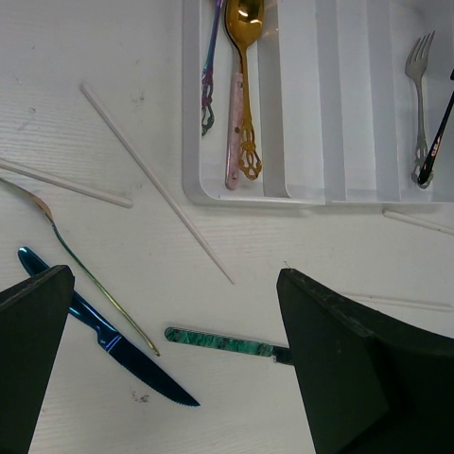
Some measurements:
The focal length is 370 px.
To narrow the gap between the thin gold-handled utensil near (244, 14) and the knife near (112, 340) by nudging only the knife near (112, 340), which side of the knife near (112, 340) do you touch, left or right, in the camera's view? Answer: left
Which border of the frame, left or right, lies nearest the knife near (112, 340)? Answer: left
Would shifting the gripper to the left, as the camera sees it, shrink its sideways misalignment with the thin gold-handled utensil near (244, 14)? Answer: no
